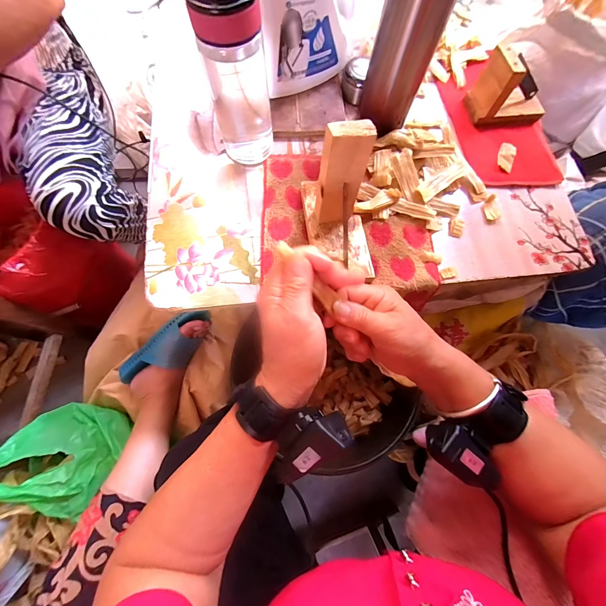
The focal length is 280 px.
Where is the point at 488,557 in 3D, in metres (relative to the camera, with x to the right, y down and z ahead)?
(0.207, 0.285, 0.312)

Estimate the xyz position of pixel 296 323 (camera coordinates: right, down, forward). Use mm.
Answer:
(-5, 15, 209)

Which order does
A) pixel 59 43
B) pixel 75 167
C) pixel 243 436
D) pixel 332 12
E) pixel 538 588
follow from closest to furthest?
1. pixel 243 436
2. pixel 538 588
3. pixel 332 12
4. pixel 75 167
5. pixel 59 43

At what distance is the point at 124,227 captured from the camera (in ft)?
1.777

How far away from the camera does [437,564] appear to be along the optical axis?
0.813ft

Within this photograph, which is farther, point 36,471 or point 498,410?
point 36,471

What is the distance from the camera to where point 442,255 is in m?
0.372

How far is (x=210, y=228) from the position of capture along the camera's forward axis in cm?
36.8

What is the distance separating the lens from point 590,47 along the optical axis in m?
0.511

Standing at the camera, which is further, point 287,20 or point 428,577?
point 287,20

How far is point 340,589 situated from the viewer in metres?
0.238

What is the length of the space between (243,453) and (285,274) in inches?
5.94

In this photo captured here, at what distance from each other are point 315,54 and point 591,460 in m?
0.557

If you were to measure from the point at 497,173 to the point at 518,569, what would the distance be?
1.613 ft

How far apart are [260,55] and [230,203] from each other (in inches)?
6.47

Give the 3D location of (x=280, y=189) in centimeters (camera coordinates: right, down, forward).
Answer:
(-3.1, -15.8, 38.6)

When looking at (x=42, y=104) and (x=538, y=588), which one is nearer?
(x=538, y=588)

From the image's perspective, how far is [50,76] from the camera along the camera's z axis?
51.3 cm

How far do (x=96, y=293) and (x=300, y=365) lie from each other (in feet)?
2.277

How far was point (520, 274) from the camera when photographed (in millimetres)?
372

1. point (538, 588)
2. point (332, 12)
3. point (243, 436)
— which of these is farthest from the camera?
point (332, 12)

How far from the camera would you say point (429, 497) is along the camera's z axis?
0.389m

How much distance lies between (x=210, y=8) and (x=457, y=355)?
39.2 cm
